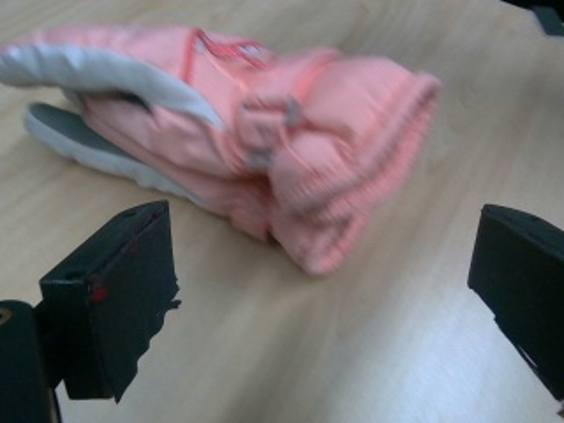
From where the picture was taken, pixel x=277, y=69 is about 0.163 m away.
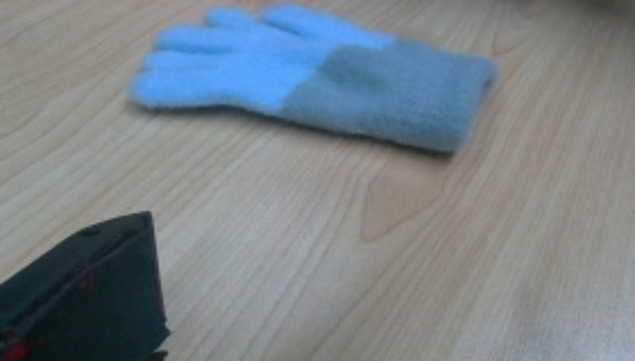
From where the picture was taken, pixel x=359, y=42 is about 0.206 m away.
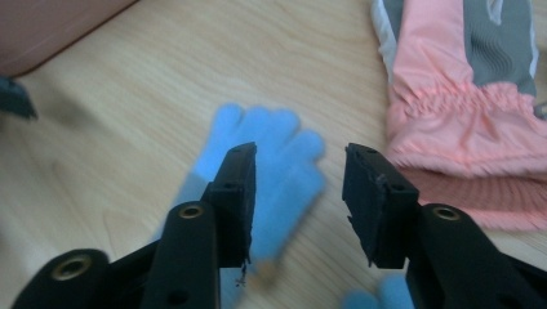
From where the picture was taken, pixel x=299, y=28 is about 0.241 m away.
